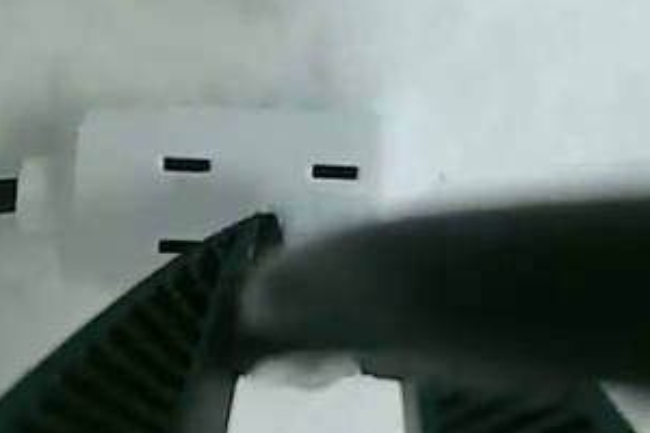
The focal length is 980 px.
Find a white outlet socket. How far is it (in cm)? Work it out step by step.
Pixel: (219, 187)
Endpoints: (18, 197), (375, 197)
Apparent span = 375 − 18 = 357 px
Physical span ≈ 5.7 cm
Depth = focal length × physical span / apparent span = 980 × 5.7 / 357 = 15.6 cm
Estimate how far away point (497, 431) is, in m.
0.093
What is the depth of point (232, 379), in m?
0.116
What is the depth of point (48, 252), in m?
0.160
